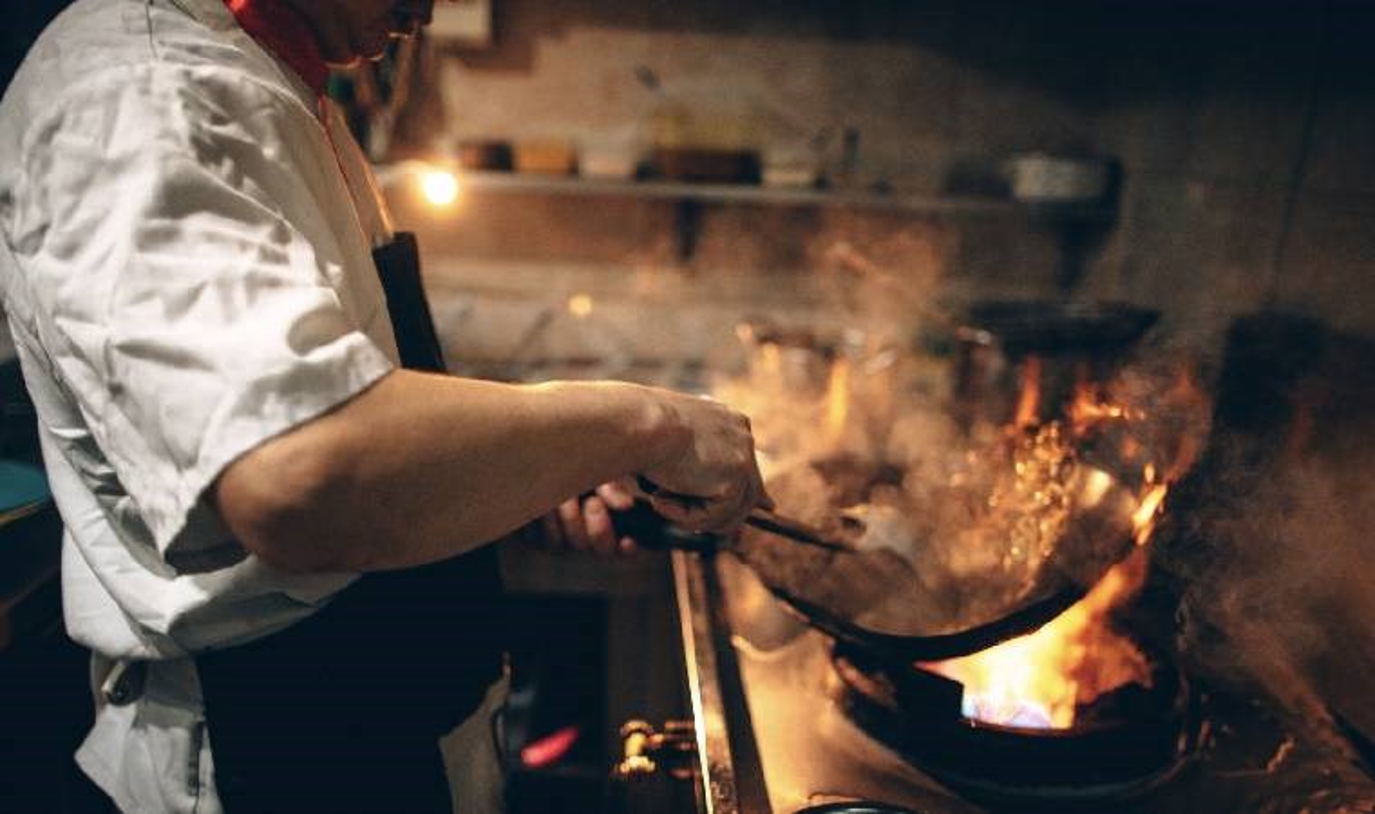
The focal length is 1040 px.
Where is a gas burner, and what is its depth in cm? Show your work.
Location: (1023, 755)
Edges: (838, 704), (1185, 755)
Span in the image = √((1185 − 838)² + (755 − 704)²) = 351 px
True span ≈ 31.0 cm
Distance from the camera = focal length × true span ÷ span in the image = 1040 × 31.0 ÷ 351 = 91.9 cm
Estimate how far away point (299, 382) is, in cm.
57.8
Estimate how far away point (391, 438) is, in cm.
60.4
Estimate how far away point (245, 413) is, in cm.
57.2
